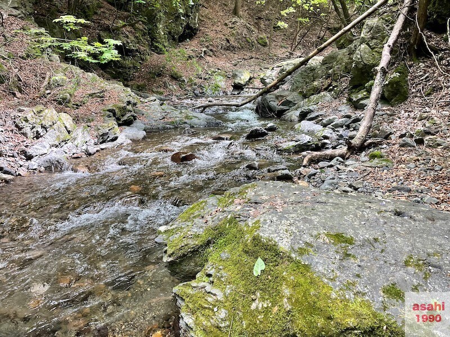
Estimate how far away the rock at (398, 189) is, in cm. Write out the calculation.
Edges: (387, 188), (410, 189)
True size ≈ 33.2 cm
Size in the image = √((410 − 387)² + (189 − 188)²) = 23 px
Focal length ≈ 250 px
Distance = focal length × true size ÷ size in the image = 250 × 33.2 ÷ 23 = 360.9 cm
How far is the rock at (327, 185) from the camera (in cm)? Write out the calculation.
Edges: (320, 186), (337, 186)
True size ≈ 27.8 cm
Size in the image = 337 − 320 = 17 px
Distance = focal length × true size ÷ size in the image = 250 × 27.8 ÷ 17 = 408.8 cm
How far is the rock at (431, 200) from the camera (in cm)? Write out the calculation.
Edges: (422, 198), (438, 202)
True size ≈ 21.2 cm
Size in the image = √((438 − 422)² + (202 − 198)²) = 16 px
Distance = focal length × true size ÷ size in the image = 250 × 21.2 ÷ 16 = 331.2 cm
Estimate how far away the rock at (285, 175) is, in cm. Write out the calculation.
Edges: (275, 177), (292, 176)
True size ≈ 33.5 cm
Size in the image = √((292 − 275)² + (177 − 176)²) = 17 px
Distance = focal length × true size ÷ size in the image = 250 × 33.5 ÷ 17 = 492.6 cm
